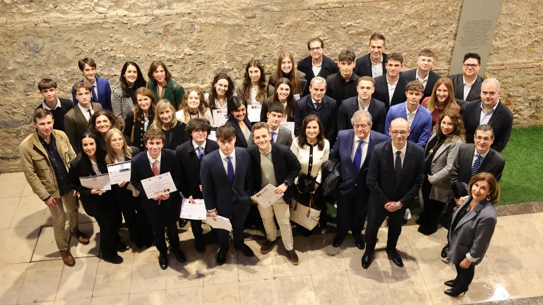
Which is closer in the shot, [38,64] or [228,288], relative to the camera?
[228,288]

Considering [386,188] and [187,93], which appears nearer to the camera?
[386,188]

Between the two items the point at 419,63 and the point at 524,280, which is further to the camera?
the point at 419,63

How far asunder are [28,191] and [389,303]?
5.41 m

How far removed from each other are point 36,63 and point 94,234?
8.85ft

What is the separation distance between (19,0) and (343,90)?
4605mm

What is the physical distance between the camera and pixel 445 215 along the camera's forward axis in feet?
18.7

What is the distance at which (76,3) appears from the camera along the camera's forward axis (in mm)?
6146

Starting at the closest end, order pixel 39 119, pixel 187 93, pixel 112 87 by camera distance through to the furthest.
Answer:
pixel 39 119, pixel 187 93, pixel 112 87

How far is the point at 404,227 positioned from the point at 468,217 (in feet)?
5.27

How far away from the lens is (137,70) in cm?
589

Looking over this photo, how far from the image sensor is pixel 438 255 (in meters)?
5.31

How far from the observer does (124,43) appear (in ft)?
21.2

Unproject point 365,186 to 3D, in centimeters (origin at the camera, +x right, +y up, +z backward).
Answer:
(107, -38, -496)

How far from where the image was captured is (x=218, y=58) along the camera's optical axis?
6779mm

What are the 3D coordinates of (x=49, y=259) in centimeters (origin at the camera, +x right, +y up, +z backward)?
(-274, -132, -542)

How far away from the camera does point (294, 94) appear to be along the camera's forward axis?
5.92m

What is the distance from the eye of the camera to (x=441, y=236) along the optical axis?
18.4 feet

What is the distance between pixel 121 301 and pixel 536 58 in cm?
735

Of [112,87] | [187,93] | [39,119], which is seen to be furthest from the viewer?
[112,87]

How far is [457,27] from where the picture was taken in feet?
22.7

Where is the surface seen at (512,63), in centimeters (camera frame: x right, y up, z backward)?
(403, 148, -733)

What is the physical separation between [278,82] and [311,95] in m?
0.47
